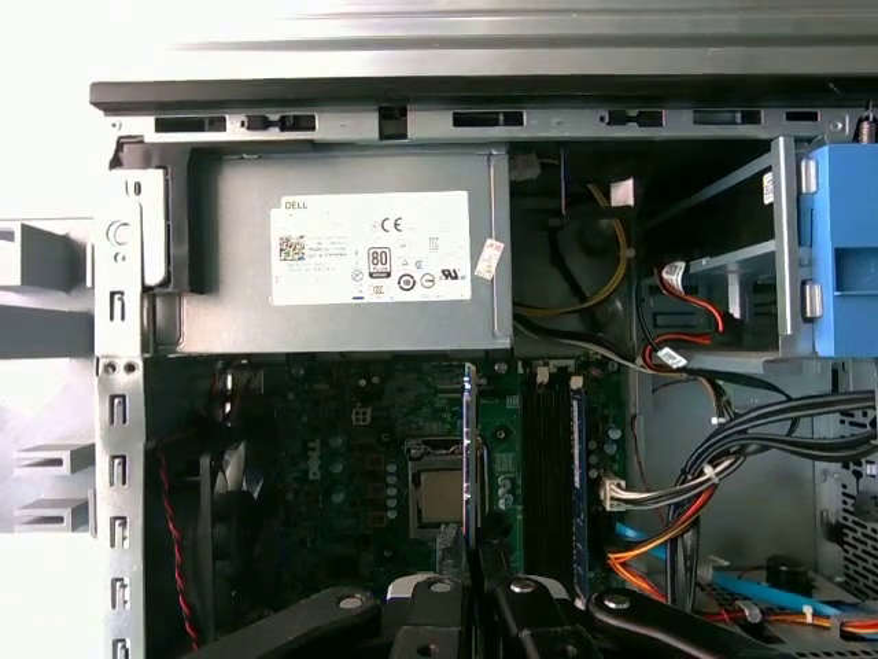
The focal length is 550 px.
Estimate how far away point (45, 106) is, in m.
0.364
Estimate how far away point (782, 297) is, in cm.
21.0
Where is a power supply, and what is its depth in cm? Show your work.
Position in the image: (350, 253)
Edge pixels: (205, 252), (509, 248)
Apparent size = √((509 - 205)² + (252 - 248)²) = 304 px
Physical size ≈ 11.9 cm
Distance from the camera = focal length × physical size / apparent size = 550 × 11.9 / 304 = 21.5 cm
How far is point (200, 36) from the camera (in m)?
0.197
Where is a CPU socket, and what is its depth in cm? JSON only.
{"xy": [439, 496], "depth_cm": 34.8}
